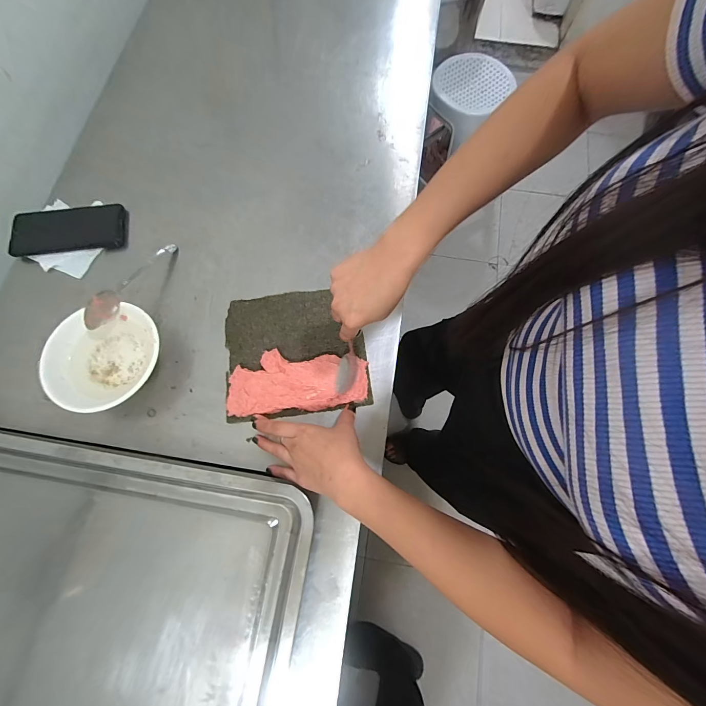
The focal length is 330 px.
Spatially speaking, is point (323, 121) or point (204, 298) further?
point (323, 121)

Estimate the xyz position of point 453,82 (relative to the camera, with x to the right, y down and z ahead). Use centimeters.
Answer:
(33.7, -90.4, 110.4)

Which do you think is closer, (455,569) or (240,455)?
(455,569)

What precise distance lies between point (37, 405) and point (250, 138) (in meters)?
0.53

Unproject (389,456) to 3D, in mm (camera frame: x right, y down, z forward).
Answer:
(128, 368, 1170)

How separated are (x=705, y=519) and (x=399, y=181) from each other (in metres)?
0.57

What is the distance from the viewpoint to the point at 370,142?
580mm

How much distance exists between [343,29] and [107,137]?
1.645 ft

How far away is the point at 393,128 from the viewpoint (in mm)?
592

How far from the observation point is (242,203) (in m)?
0.54

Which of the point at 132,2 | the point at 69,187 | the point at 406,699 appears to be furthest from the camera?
the point at 406,699

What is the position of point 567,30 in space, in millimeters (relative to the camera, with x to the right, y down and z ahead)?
(1069, -1606, 1647)

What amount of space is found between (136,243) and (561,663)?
69.5 centimetres

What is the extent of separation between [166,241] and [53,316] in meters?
0.20

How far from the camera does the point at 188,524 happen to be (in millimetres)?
406

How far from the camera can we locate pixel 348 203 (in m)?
0.54

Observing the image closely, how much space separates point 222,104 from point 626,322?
2.347 ft

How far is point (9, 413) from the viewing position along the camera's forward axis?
17.85 inches

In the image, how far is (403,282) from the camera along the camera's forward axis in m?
0.33

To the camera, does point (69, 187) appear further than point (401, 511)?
Yes

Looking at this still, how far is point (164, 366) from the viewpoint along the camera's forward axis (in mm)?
465

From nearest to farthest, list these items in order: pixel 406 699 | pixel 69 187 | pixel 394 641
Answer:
pixel 69 187
pixel 406 699
pixel 394 641

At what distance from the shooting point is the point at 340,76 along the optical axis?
24.35 inches
